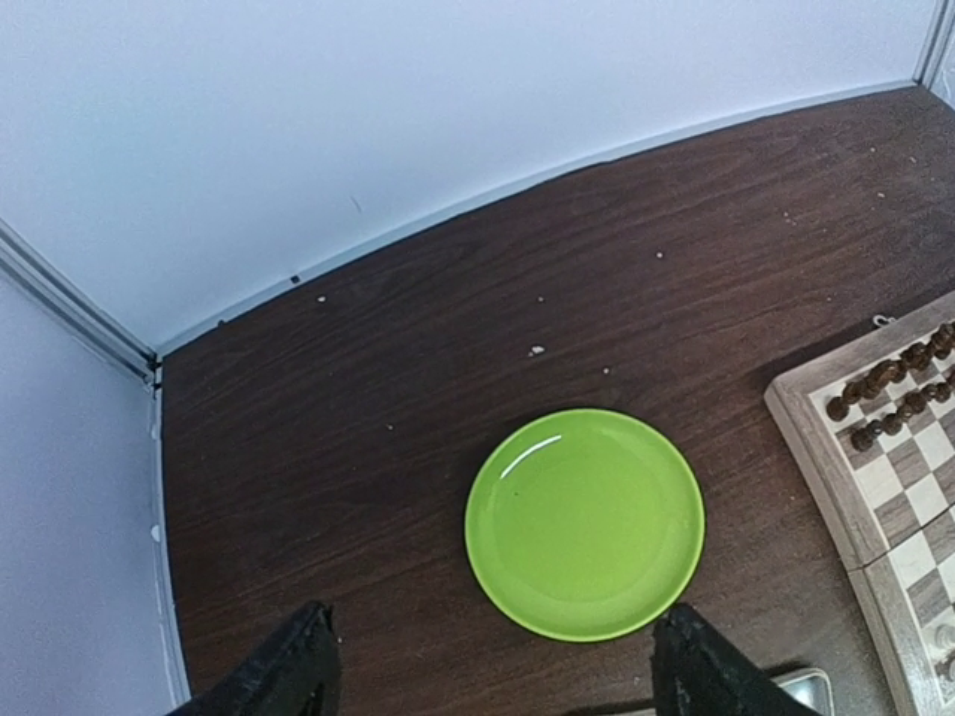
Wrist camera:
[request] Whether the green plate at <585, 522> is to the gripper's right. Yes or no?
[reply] Yes
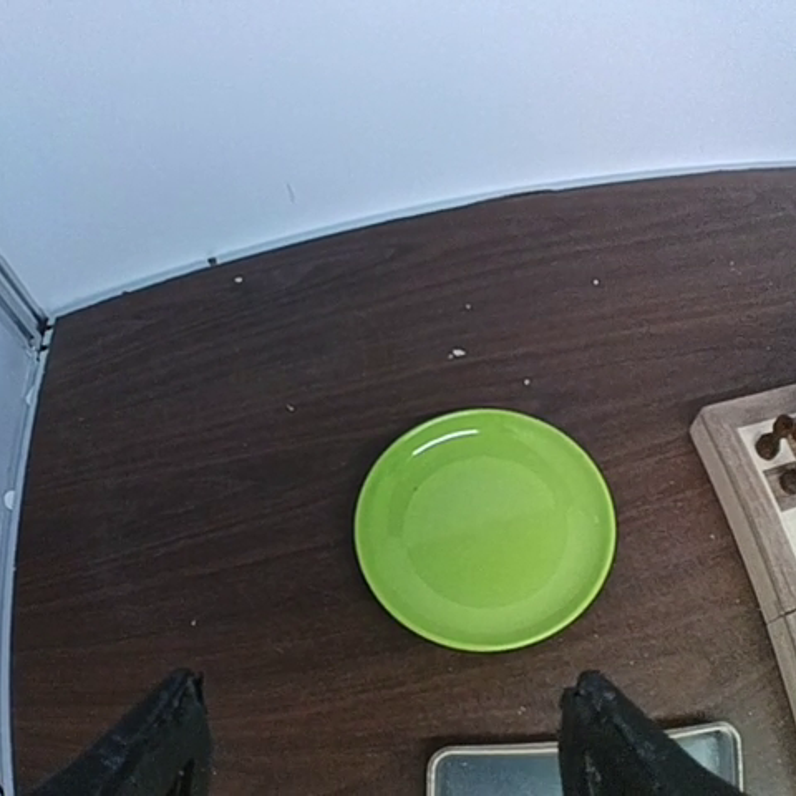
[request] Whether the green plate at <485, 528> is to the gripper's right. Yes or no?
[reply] Yes
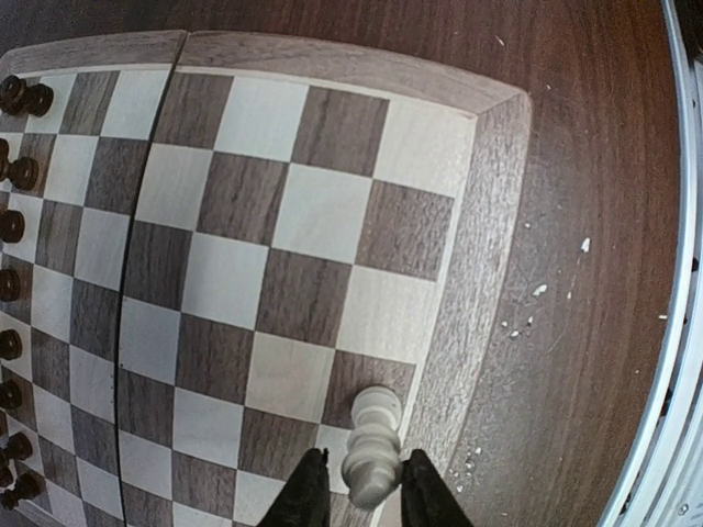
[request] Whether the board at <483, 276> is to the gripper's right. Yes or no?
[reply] Yes
